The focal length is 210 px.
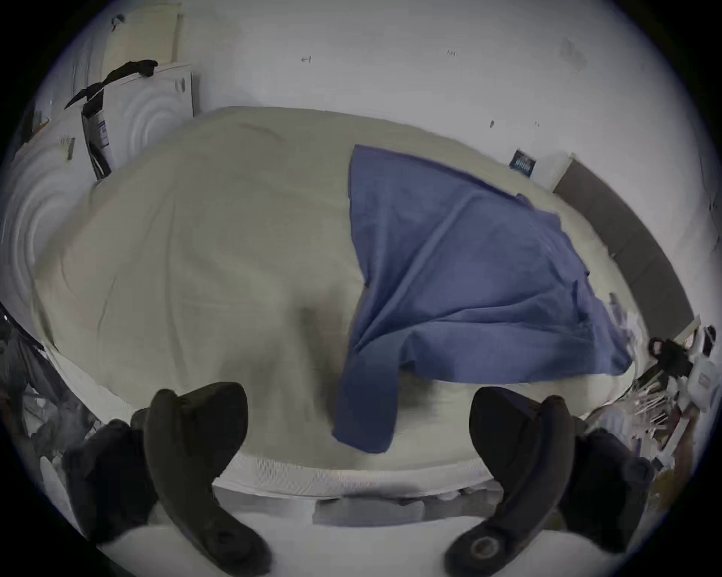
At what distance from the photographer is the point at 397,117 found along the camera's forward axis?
344 mm

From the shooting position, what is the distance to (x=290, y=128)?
230mm

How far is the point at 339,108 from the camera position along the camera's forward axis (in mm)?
341

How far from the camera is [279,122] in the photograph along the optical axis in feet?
0.796

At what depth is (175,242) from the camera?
0.128 meters

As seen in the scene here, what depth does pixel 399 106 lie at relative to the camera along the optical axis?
344 millimetres

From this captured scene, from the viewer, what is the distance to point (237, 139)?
0.682 ft
